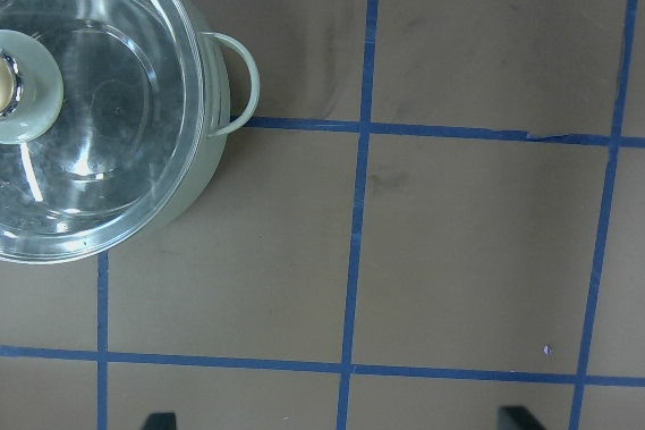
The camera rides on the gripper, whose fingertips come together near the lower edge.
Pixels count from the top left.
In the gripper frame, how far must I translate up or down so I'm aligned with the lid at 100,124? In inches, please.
up 4

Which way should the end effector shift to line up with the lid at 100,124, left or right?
left

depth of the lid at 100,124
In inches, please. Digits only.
15

